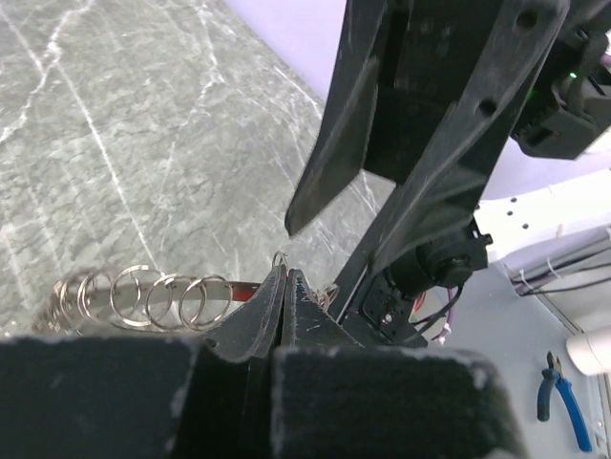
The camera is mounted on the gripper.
Input: What's the camera depth reading for the spot at pixel (485, 342)? Say it as you would aloud.
Output: fifty-nine centimetres
Input: Compute the depth of the spot at pixel (170, 147) in camera coordinates. Say it as you would aloud.
Output: forty-five centimetres
Input: Which is the closer of the two, the spot at pixel (557, 316) or the spot at pixel (303, 224)?
Output: the spot at pixel (303, 224)
Input: Work out how far the spot at pixel (410, 116) is from the camera's viewpoint. Say it as you would aloud.
Output: nineteen centimetres
